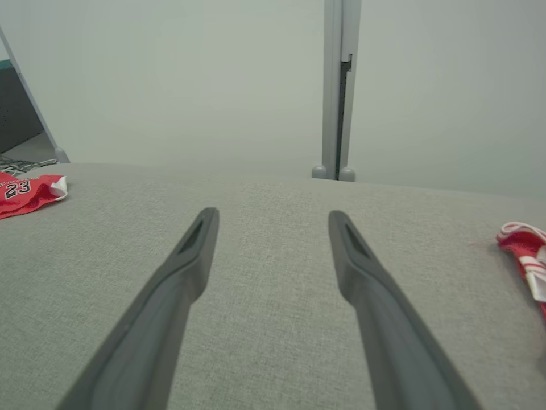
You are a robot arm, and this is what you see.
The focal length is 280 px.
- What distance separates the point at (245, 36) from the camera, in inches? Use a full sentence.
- The distance between the lens and the point at (245, 36) is 23 inches.
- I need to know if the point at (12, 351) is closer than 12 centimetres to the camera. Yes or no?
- No
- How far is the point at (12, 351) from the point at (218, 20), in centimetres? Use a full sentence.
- In the real scene, the point at (12, 351) and the point at (218, 20) are separated by 65 centimetres, point to point.
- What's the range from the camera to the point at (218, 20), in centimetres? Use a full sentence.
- The depth of the point at (218, 20) is 60 centimetres.
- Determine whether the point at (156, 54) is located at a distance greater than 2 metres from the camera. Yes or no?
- No
